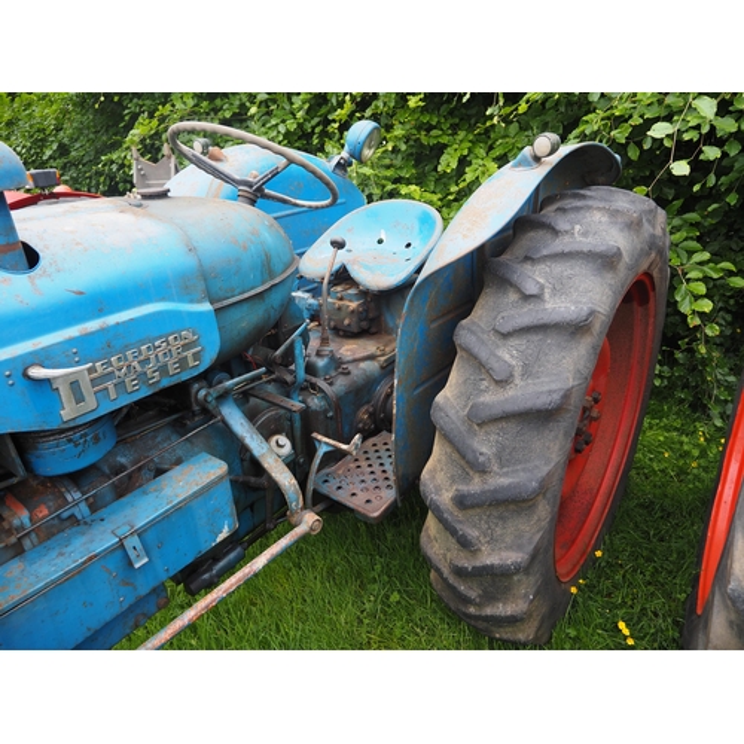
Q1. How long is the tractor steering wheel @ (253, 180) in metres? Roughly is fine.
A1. 0.5 m

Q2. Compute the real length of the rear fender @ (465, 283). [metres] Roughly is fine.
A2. 1.0 m

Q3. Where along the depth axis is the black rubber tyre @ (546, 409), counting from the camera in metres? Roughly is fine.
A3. 2.2 m

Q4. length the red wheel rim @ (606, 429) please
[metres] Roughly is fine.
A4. 1.0 m

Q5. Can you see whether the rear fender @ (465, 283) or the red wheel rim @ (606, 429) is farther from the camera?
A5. The red wheel rim

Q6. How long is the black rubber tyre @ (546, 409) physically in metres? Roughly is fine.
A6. 1.1 m

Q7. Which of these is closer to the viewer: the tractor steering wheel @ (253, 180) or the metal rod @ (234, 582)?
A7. The metal rod

